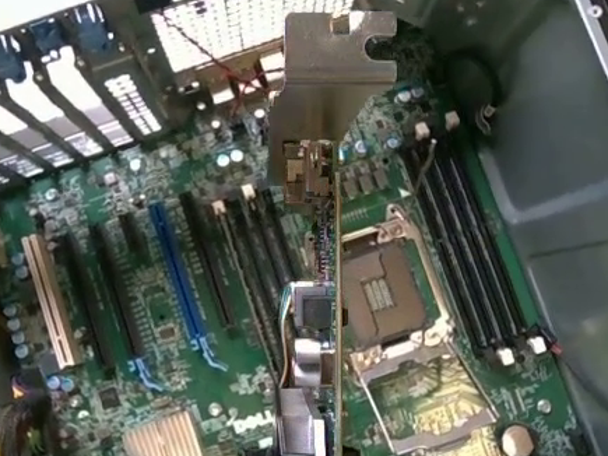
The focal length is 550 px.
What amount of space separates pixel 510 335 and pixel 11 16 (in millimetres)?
317

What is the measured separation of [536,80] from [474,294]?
0.134 meters

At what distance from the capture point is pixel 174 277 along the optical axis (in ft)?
1.127

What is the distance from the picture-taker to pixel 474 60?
0.333m

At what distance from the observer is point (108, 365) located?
33.1 centimetres

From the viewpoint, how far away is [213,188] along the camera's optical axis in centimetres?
35.9

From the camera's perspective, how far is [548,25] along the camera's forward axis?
25.5cm

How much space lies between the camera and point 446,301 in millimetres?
356

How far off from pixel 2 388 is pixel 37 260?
0.081 metres

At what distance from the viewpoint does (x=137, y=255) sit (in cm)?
34.9

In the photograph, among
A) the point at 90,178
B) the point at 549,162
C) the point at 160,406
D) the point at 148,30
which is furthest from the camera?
the point at 90,178

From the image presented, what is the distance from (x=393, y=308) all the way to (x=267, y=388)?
0.308 feet

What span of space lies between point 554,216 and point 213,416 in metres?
0.230

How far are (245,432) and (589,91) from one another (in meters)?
0.259

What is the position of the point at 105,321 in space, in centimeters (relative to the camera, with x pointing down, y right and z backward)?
(6.0, -12.8, -34.2)

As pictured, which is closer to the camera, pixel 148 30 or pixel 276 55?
pixel 148 30

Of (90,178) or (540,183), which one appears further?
(90,178)

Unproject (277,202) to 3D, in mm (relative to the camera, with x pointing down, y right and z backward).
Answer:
(-16, -18, -358)

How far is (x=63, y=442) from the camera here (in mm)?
320

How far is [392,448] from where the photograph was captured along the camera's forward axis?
0.958ft

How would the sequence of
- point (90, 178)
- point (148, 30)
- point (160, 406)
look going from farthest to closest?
point (90, 178)
point (160, 406)
point (148, 30)

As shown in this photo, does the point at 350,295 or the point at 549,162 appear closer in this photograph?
the point at 549,162

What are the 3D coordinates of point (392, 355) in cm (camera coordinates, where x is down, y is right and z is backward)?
(7.9, 5.4, -34.1)
